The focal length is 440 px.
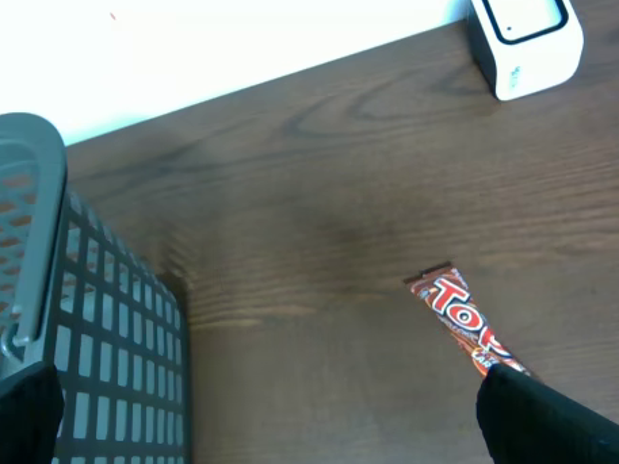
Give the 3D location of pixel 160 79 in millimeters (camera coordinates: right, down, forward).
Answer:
(-218, -223, 622)

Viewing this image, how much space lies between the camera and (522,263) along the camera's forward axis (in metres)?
0.460

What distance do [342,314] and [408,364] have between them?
0.082m

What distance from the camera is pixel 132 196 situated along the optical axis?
0.610m

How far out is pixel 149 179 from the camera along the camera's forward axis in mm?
616

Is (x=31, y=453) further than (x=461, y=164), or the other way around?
(x=461, y=164)

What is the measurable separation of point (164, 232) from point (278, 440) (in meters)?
0.297

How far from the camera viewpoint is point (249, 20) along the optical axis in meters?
0.565

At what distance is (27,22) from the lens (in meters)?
0.511

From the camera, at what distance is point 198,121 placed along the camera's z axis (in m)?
0.645

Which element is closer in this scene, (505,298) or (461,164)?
(505,298)

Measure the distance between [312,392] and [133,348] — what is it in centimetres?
18.8

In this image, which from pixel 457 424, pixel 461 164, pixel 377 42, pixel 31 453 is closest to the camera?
pixel 31 453

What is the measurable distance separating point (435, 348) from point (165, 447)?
26.7 centimetres

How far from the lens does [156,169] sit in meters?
0.622

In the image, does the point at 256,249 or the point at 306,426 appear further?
the point at 256,249

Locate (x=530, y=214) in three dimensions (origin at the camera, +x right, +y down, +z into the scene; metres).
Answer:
(0.227, -0.018, 0.480)

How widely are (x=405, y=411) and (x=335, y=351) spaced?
8.7 centimetres

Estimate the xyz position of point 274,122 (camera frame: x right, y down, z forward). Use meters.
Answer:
(-0.051, -0.153, 0.612)

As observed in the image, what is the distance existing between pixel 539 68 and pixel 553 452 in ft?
1.739

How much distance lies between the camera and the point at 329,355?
1.498ft

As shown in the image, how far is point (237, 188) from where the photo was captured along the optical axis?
1.885ft

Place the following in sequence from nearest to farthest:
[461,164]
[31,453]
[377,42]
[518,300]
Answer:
1. [31,453]
2. [518,300]
3. [461,164]
4. [377,42]
